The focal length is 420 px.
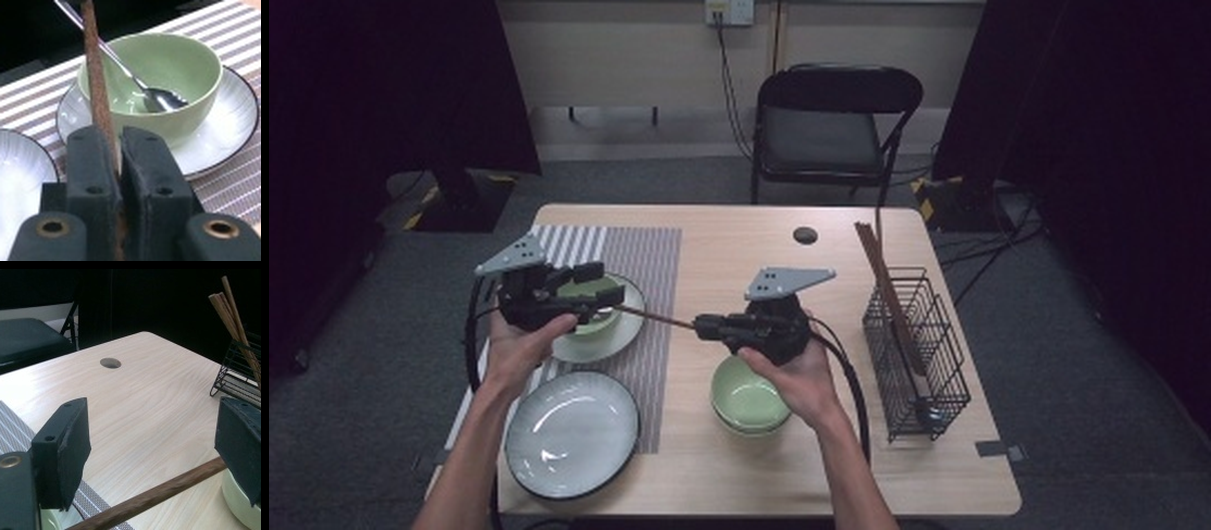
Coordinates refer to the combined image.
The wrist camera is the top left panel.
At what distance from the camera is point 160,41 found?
0.406 meters

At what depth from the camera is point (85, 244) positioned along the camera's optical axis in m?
0.064

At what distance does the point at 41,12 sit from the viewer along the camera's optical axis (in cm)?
137.6

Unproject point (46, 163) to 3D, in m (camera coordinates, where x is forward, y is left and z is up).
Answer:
(0.335, 0.069, -0.027)

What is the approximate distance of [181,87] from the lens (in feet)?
1.349

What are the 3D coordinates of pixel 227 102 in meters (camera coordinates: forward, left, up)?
(0.407, -0.089, 0.026)

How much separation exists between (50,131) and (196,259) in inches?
14.49

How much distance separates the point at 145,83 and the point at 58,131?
99 mm

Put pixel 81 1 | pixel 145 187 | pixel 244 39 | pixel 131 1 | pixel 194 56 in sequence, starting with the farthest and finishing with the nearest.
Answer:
pixel 131 1
pixel 244 39
pixel 194 56
pixel 81 1
pixel 145 187

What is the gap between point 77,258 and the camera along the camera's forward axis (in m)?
0.061

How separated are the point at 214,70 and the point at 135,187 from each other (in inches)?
11.82

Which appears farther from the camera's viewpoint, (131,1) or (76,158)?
(131,1)

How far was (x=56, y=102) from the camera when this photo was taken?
0.459 meters

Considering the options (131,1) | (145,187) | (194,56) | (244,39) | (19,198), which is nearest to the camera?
(145,187)

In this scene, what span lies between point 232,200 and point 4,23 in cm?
116.1

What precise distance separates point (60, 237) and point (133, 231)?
0.068 ft

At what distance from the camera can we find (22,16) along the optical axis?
4.394 feet

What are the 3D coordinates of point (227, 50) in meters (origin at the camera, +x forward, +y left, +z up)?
(0.505, -0.110, 0.093)

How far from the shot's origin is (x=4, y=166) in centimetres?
36.2

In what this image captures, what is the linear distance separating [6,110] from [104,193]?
0.403 metres

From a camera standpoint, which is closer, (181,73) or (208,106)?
(208,106)

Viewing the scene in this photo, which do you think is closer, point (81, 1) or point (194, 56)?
point (81, 1)

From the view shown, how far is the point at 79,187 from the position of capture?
0.255 feet
